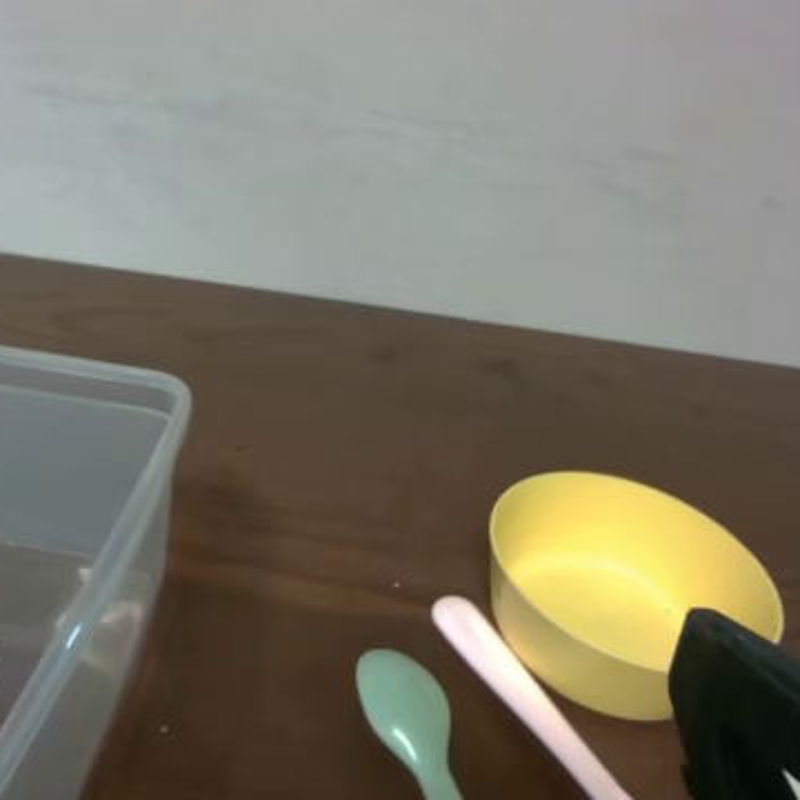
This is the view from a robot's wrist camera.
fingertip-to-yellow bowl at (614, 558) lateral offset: 5.7 in to the right.
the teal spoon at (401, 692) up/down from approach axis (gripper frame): 6.0 in down.
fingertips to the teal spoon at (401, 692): 8.2 in.
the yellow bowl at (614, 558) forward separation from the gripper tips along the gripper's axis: 8.6 in.
